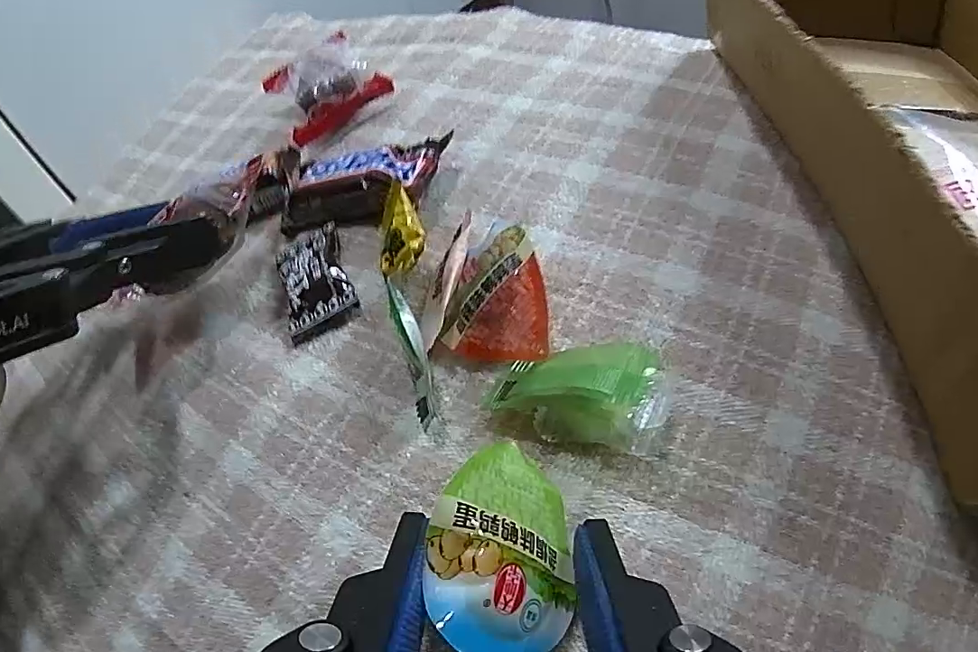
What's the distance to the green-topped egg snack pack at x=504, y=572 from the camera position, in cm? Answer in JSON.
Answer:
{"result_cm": 10.5}
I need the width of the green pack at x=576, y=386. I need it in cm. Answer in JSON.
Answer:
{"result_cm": 2.5}
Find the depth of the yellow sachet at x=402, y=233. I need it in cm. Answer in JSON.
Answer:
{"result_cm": 17.6}
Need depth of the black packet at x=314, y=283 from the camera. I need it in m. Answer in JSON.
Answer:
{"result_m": 0.188}
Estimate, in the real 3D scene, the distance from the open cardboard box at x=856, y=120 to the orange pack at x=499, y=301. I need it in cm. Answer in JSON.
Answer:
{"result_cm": 11.6}
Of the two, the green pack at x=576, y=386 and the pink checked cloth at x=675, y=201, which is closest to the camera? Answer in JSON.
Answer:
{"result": "green pack"}
